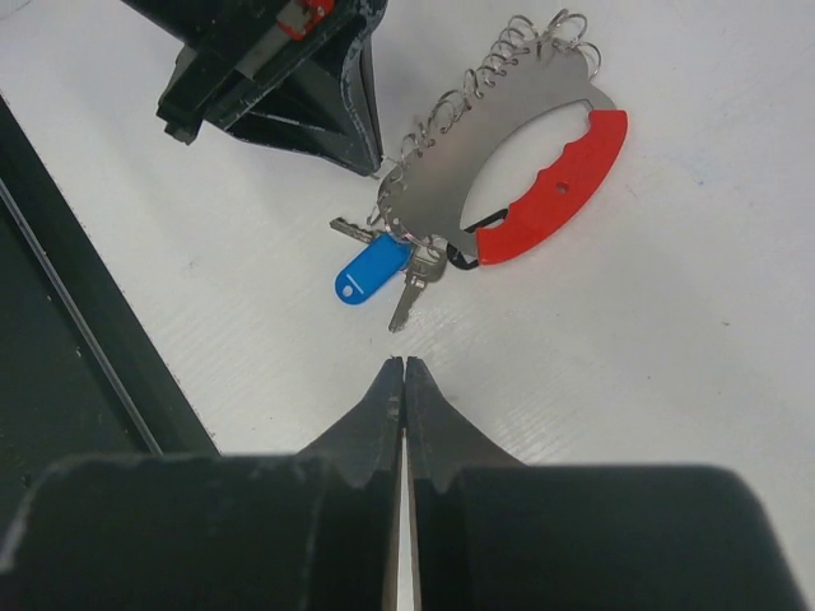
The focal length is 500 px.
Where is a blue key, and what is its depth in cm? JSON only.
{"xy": [386, 257], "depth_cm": 27.3}
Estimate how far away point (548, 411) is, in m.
0.257
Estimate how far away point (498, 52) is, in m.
0.290
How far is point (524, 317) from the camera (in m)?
0.265
